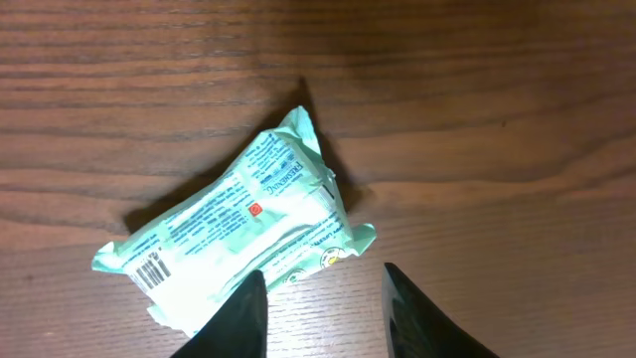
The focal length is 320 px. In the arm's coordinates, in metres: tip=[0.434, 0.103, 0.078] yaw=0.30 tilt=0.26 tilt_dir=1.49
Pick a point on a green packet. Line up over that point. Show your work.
Green packet: at (263, 223)
Where the gripper would land: (304, 233)
Gap right in the image ≈ -0.018 m
Gap up in the image ≈ 0.005 m
Image right, in the arm's axes = (cos(yaw), sin(yaw)) = (cos(0.30), sin(0.30)) = (0.955, 0.296)
Image up, in the arm's axes = (-sin(yaw), cos(yaw)) = (-0.296, 0.955)
Move = gap right * image right + gap up * image up = -0.018 * (0.955, 0.296) + 0.005 * (-0.296, 0.955) = (-0.019, -0.001) m
Goal = tip + move = (0.434, 0.103) + (-0.019, -0.001) = (0.415, 0.102) m
Distance to move = sqrt((-0.019)^2 + (-0.001)^2) = 0.019 m
Lined up to begin with (within 0.02 m)? 0.019 < 0.02, so yes
